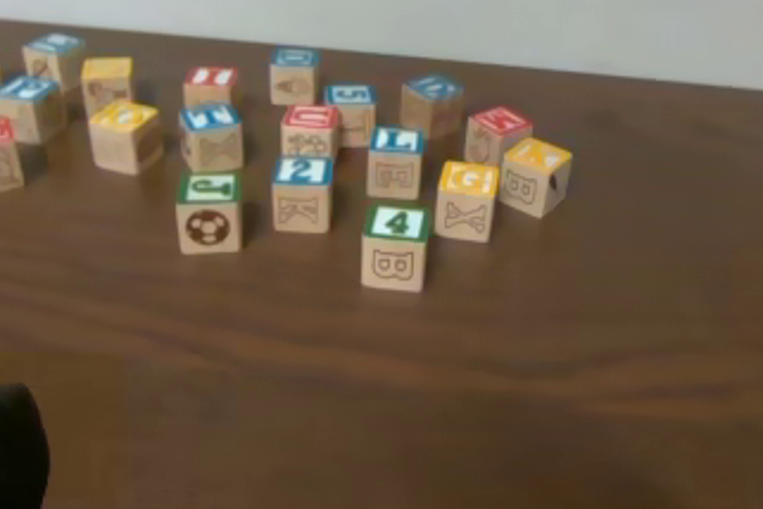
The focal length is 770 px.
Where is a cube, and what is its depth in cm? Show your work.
Location: (536, 162)
Edge pixels: (503, 166), (568, 189)
Size in pixels = √((568 − 503)² + (189 − 166)²) = 69 px
Actual size ≈ 4.1 cm
Depth = focal length × actual size / size in pixels = 770 × 4.1 / 69 = 45.8 cm
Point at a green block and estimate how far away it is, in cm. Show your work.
Location: (393, 220)
Edge pixels: (367, 219), (431, 226)
Size in pixels = √((431 − 367)² + (226 − 219)²) = 64 px
Actual size ≈ 3.1 cm
Depth = focal length × actual size / size in pixels = 770 × 3.1 / 64 = 37.3 cm
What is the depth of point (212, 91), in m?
0.488
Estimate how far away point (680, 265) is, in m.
0.412
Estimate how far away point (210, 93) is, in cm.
48.8
